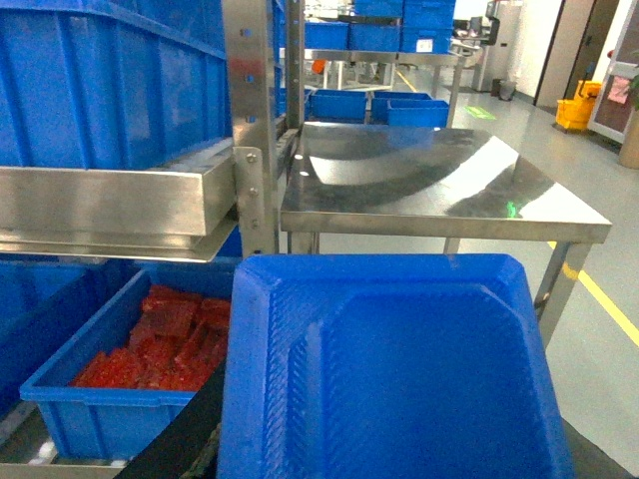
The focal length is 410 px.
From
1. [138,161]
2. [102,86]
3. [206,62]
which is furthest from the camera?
[206,62]

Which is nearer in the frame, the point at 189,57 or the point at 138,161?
the point at 138,161

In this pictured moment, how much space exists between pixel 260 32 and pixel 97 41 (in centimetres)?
17.0

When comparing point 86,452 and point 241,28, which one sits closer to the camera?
point 241,28

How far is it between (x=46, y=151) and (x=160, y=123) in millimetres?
139

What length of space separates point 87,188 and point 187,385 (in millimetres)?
521

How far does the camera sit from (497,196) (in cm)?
76.1

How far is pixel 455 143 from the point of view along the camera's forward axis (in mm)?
1066

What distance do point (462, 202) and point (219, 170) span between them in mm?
452

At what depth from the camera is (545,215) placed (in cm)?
69.2

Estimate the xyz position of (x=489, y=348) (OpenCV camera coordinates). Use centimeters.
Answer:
(2.5, 1.5, 6.3)

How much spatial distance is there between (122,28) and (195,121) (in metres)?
0.242

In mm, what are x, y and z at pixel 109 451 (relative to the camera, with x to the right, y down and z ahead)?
(-394, 362, 721)

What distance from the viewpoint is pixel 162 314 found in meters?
1.001

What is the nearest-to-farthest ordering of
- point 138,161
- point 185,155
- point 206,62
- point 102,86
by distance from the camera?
point 102,86
point 138,161
point 185,155
point 206,62

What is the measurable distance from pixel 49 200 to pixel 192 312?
0.623 meters

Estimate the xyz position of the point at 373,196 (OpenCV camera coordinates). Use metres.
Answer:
(0.082, -0.099, 0.739)

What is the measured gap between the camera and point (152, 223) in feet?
1.411

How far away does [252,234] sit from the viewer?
1.954 feet

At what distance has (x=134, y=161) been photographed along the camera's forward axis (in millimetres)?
447

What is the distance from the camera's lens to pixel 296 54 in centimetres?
105.7

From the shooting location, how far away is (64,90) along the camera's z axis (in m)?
0.387

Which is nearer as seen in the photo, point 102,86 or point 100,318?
point 102,86
